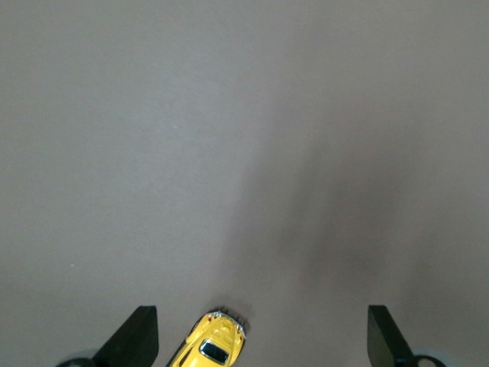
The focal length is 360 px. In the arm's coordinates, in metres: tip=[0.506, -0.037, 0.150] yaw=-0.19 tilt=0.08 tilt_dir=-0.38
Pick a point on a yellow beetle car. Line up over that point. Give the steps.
Yellow beetle car: at (198, 366)
Where the gripper would land: (261, 230)
Error right in the picture ≈ -0.056 m
Error up in the picture ≈ -0.102 m
Picture right, in the arm's axes = (cos(yaw), sin(yaw)) = (cos(-0.19), sin(-0.19)) = (0.982, -0.189)
Picture up, in the arm's axes = (-sin(yaw), cos(yaw)) = (0.189, 0.982)
Move = error right × picture right + error up × picture up = -0.056 × (0.982, -0.189) + (-0.102) × (0.189, 0.982) = (-0.074, -0.090) m
Goal = tip + move = (0.506, -0.037) + (-0.074, -0.090) = (0.432, -0.127) m
Distance to move = √((-0.074)² + (-0.090)²) = 0.117 m
Lined up already (within 0.02 m)? 0.117 ≥ 0.02, so no
